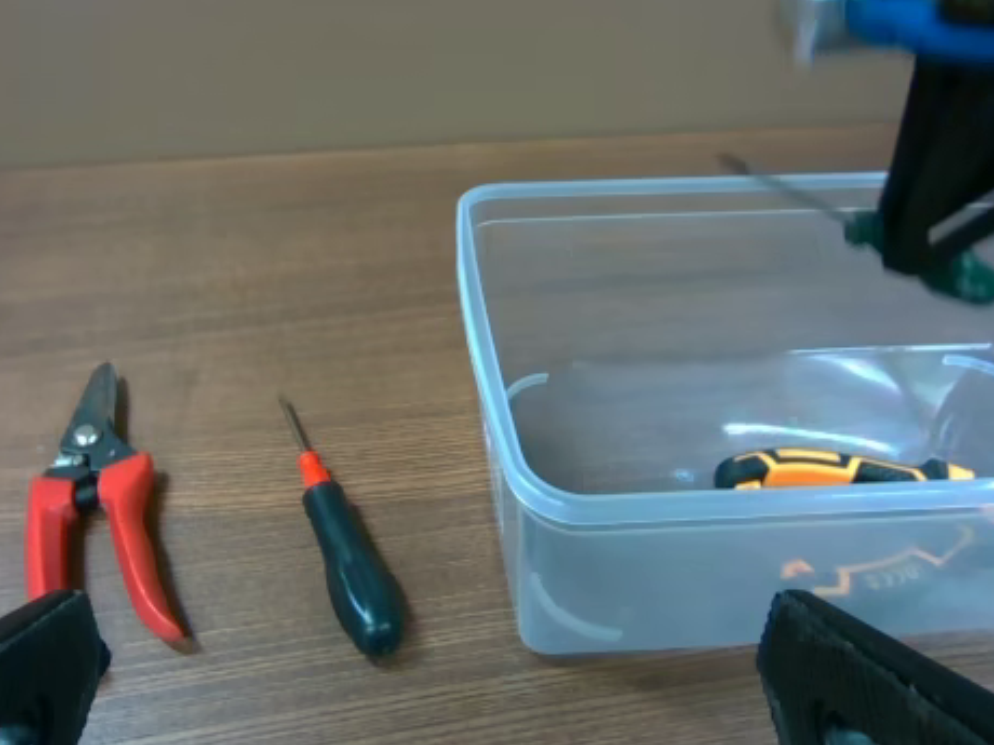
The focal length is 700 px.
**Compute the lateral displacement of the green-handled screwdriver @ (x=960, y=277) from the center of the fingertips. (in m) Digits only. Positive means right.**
0.201

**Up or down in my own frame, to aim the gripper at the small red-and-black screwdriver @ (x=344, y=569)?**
down

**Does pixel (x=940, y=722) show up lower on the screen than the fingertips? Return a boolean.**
true

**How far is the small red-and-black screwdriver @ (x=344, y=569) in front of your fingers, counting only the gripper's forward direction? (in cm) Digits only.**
12.8

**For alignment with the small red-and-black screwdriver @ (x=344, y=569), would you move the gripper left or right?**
left

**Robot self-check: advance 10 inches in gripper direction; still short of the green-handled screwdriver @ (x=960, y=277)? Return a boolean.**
false

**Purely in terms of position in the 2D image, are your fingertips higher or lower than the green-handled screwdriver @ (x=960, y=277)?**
lower

